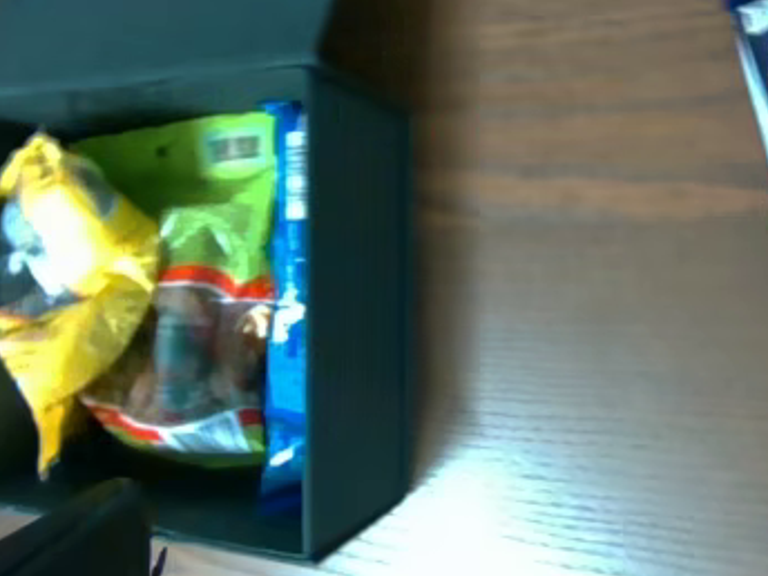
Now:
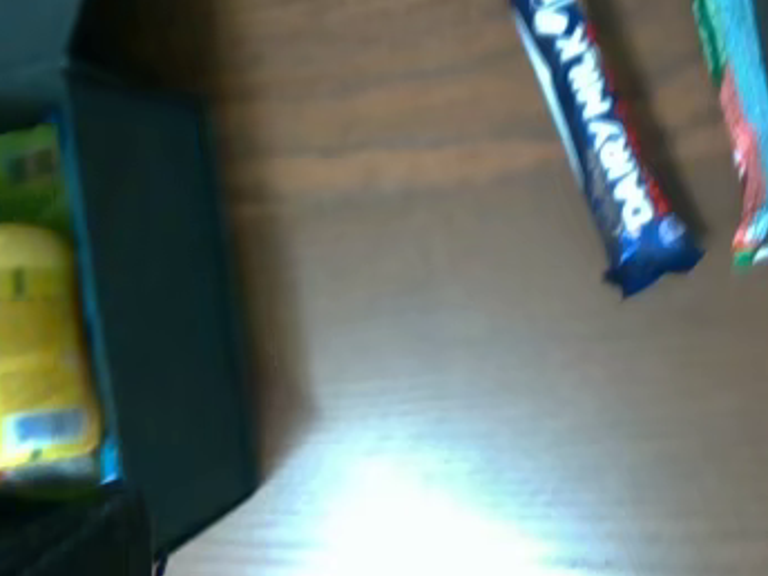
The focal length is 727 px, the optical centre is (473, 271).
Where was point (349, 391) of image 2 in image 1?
[513, 412]
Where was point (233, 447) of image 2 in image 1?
[392, 450]
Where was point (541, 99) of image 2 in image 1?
[760, 146]
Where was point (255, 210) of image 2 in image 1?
[443, 220]
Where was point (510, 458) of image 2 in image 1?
[673, 506]
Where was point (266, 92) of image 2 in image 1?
[471, 106]
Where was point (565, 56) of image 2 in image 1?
out of view
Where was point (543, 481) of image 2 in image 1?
[706, 534]
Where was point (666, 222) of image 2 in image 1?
out of view
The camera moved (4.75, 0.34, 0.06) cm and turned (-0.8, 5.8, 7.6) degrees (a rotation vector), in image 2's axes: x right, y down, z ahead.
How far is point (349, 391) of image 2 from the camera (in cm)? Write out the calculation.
In image 1: (513, 412)
Lens distortion: small
Corrected for the turn = (513, 412) rotated by (0.8, -5.8, -7.6) degrees = (457, 400)
Disparity in x = 457 - 349 = 108 px
Pixels from centre = 457 - 473 = -16 px
Depth = (focal length × move right - pixels from centre × move ahead) / disparity = (727 × 4.75 - (-16) × 0.06) / 108 = (3453.25 - (-0.96)) / 108 = 3454.21 / 108 = 32.0 cm
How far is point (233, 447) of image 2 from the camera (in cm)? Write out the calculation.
In image 1: (392, 450)
Lens distortion: small
Corrected for the turn = (392, 450) rotated by (0.8, -5.8, -7.6) degrees = (341, 456)
Disparity in x = 341 - 233 = 108 px
Pixels from centre = 341 - 473 = -132 px
Depth = (focal length × move right - pixels from centre × move ahead) / disparity = (727 × 4.75 - (-132) × 0.06) / 108 = (3453.25 - (-7.92)) / 108 = 3461.17 / 108 = 32.0 cm
